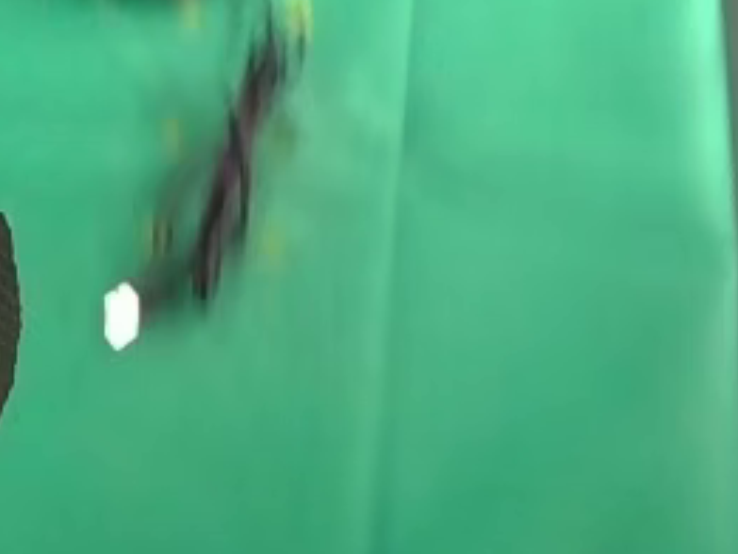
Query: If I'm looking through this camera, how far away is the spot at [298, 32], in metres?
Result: about 0.582 metres
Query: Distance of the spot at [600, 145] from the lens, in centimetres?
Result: about 56.0 centimetres
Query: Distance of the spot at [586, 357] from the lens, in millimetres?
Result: about 515 millimetres
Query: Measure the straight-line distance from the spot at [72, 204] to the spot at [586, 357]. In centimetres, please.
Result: about 23.1 centimetres
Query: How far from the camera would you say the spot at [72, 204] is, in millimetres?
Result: about 539 millimetres
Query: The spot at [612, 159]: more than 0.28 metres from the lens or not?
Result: yes
